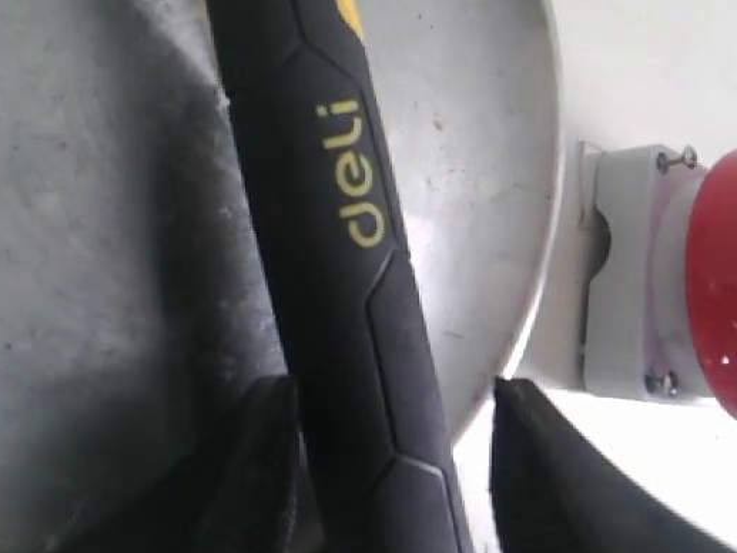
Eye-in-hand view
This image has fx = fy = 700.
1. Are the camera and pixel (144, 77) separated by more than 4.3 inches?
yep
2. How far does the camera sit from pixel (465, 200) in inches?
7.5 inches
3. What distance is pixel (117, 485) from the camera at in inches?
5.3 inches
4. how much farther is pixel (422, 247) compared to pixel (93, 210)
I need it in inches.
2.0 inches
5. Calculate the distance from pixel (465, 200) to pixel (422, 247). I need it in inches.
0.8 inches
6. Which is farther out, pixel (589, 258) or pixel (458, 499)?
pixel (589, 258)
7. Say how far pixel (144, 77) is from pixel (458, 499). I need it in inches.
4.0 inches
